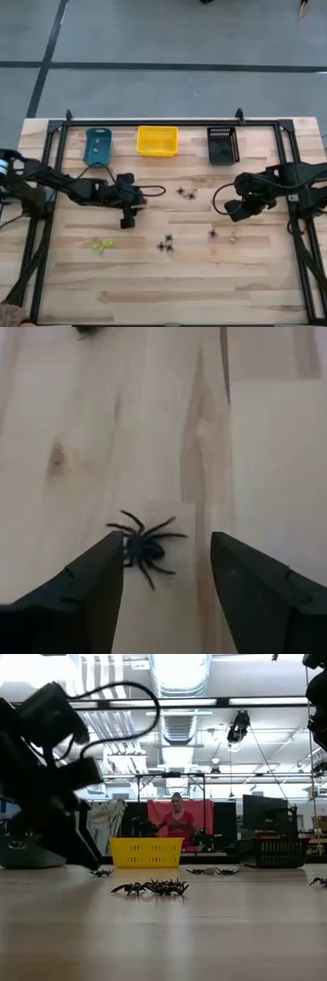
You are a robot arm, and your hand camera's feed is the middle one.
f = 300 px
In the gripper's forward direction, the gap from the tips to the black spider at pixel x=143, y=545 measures 1 cm.
